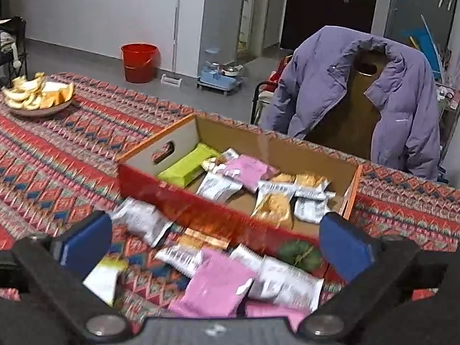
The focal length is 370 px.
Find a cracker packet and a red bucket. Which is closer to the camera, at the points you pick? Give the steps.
Cracker packet: at (142, 218), depth ≈ 47.7 cm
Red bucket: at (139, 58), depth ≈ 314.1 cm
Compare the depths: 47.7 < 314.1
Closer to the camera: cracker packet
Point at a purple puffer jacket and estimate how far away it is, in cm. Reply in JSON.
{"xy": [405, 141], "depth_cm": 118.1}
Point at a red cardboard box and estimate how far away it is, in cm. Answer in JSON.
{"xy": [228, 220], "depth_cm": 46.2}
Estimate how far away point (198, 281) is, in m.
0.387
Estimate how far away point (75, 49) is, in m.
3.771
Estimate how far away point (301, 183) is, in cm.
60.0
